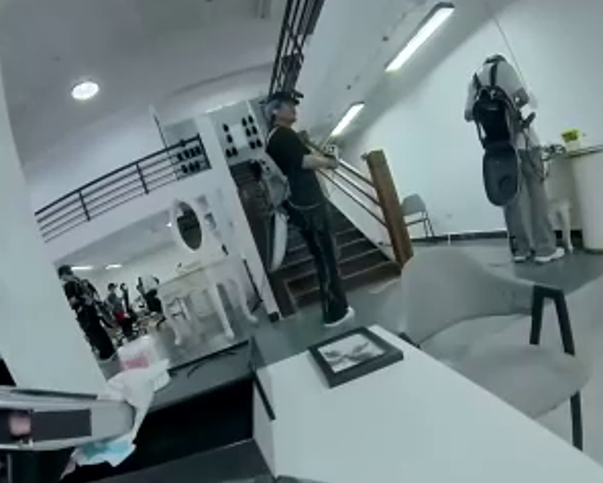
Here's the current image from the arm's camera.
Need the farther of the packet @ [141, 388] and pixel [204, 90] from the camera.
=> Pixel [204, 90], by depth.
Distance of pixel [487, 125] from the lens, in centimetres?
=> I'd say 222.0 centimetres.
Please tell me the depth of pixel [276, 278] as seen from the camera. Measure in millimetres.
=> That's 3038 millimetres.
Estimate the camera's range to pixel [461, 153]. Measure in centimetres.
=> 365.6 centimetres, roughly.
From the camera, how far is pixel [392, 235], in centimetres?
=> Its depth is about 323.4 centimetres.
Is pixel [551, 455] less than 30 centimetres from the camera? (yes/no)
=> yes
